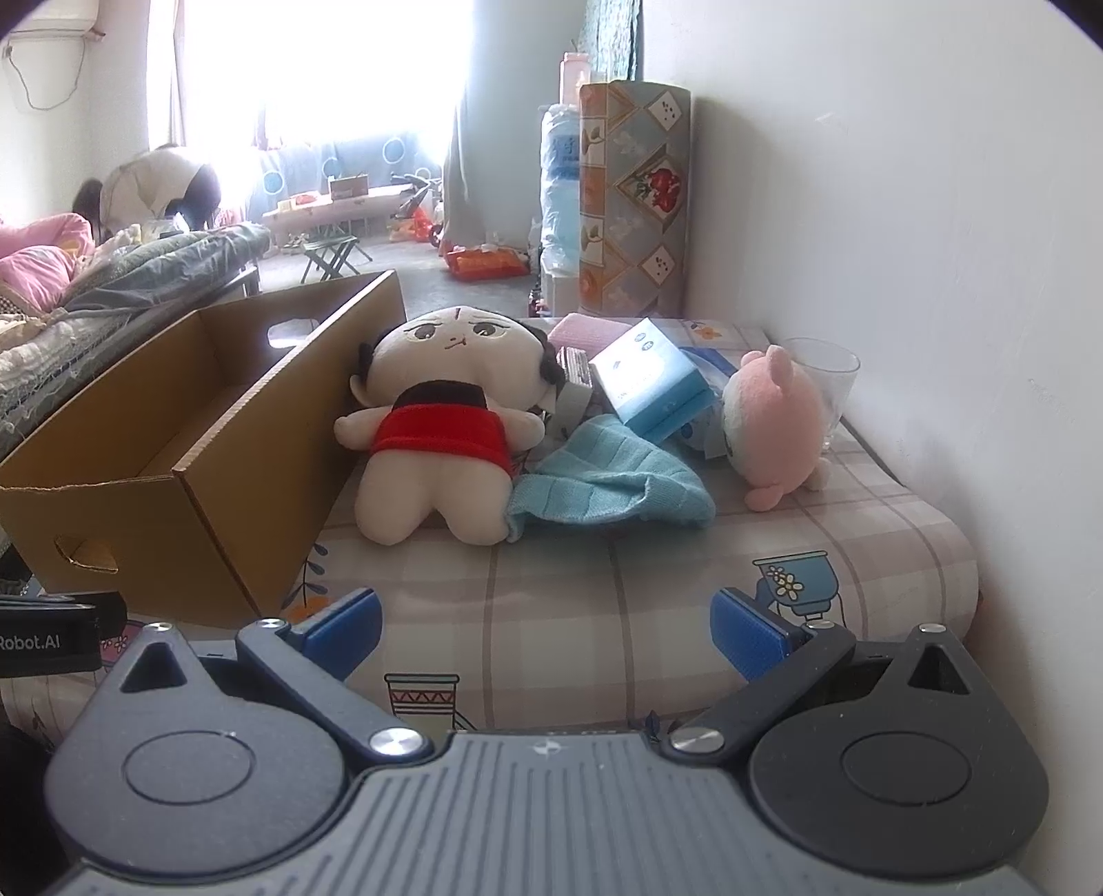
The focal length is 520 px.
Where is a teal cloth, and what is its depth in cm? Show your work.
Position in the image: (606, 474)
Endpoints: (515, 482), (687, 467)
Apparent size = √((687 - 515)² + (482 - 467)²) = 173 px
Real size ≈ 10.1 cm
Distance = focal length · real size / apparent size = 520 · 10.1 / 173 = 30.4 cm
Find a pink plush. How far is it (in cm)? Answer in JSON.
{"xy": [771, 402], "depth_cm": 29.0}
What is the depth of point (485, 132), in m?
2.132
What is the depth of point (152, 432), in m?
0.419
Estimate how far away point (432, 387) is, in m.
0.323
